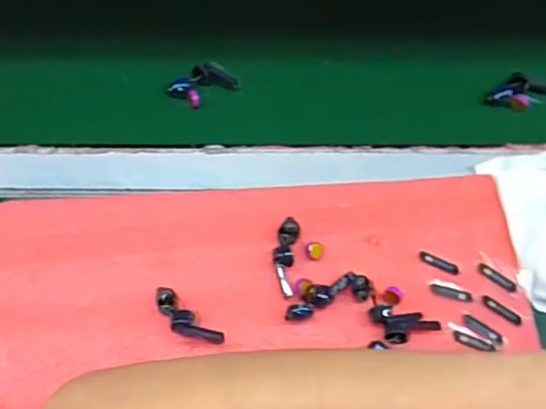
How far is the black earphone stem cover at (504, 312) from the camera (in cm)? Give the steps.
Opposite edges: (481, 297), (522, 323)
True span ≈ 3.1 cm
Apparent span = √((522 − 481)² + (323 − 297)²) = 49 px
Focal length ≈ 570 px
Distance from the camera = focal length × true span ÷ apparent span = 570 × 3.1 ÷ 49 = 36.1 cm
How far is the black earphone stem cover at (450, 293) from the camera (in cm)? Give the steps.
Opposite edges: (429, 286), (472, 297)
True span ≈ 2.9 cm
Apparent span = √((472 − 429)² + (297 − 286)²) = 44 px
Distance from the camera = focal length × true span ÷ apparent span = 570 × 2.9 ÷ 44 = 37.6 cm
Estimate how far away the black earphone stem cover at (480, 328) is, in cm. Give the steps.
Opposite edges: (462, 317), (503, 342)
True span ≈ 3.0 cm
Apparent span = √((503 − 462)² + (342 − 317)²) = 48 px
Distance from the camera = focal length × true span ÷ apparent span = 570 × 3.0 ÷ 48 = 35.6 cm
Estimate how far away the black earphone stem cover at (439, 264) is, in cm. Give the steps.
Opposite edges: (419, 254), (459, 272)
True span ≈ 2.9 cm
Apparent span = √((459 − 419)² + (272 − 254)²) = 44 px
Distance from the camera = focal length × true span ÷ apparent span = 570 × 2.9 ÷ 44 = 37.6 cm
